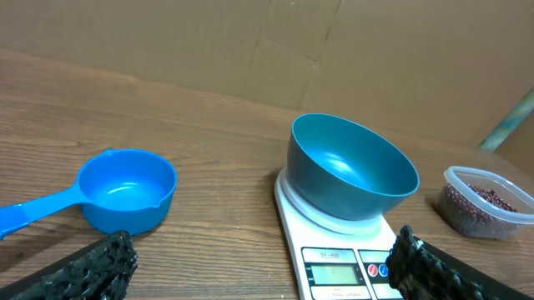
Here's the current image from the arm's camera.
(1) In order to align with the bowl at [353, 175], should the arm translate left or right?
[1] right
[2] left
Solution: [1]
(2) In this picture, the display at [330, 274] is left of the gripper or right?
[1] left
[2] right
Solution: [2]
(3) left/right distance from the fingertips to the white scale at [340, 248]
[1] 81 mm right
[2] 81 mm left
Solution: [1]
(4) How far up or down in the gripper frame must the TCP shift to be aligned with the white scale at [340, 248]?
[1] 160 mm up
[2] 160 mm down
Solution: [2]
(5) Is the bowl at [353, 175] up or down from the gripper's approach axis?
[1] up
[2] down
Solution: [2]
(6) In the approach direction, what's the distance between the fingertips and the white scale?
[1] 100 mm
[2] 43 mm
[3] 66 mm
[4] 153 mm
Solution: [4]
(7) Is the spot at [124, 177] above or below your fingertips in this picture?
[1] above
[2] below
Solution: [1]
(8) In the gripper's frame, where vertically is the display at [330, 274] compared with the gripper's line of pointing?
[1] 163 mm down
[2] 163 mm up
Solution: [1]
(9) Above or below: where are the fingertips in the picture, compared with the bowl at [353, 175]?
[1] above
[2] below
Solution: [2]
